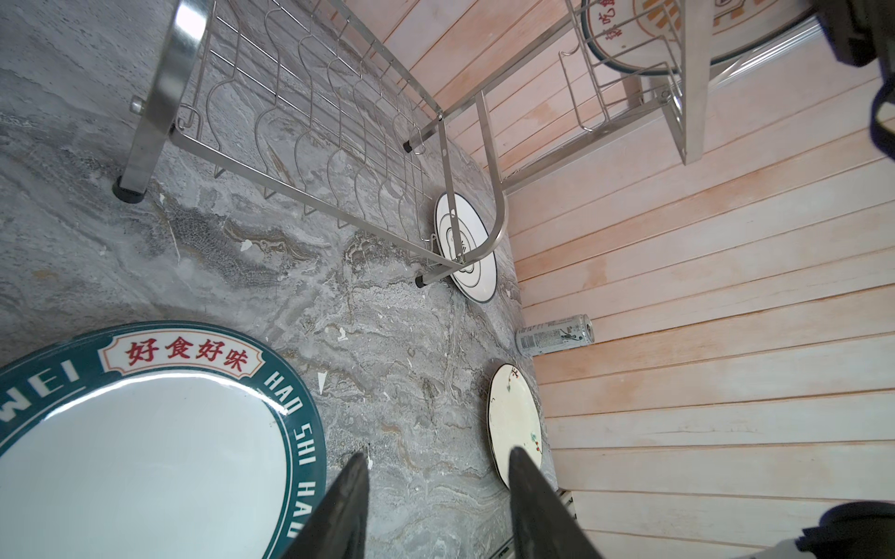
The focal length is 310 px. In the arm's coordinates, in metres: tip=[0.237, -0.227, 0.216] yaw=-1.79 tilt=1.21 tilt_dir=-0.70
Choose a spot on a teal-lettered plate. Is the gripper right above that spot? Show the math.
Teal-lettered plate: pixel (163, 449)
Where the gripper would land: (191, 478)
Error right in the image ≈ -0.021 m
Error up in the image ≈ 0.015 m
Image right, in the arm's axes = (cos(yaw), sin(yaw)) = (cos(-1.79), sin(-1.79)) = (-0.217, -0.976)
Image up, in the arm's axes = (-sin(yaw), cos(yaw)) = (0.976, -0.217)
Move = error right × image right + error up × image up = -0.021 × (-0.217, -0.976) + 0.015 × (0.976, -0.217) = (0.019, 0.017) m
Goal = tip + move = (0.237, -0.227) + (0.019, 0.017) = (0.256, -0.210) m
Length of the move = √(0.019² + 0.017²) = 0.025 m
Lined up (within 0.02 m)? 0.025 ≥ 0.02, so no
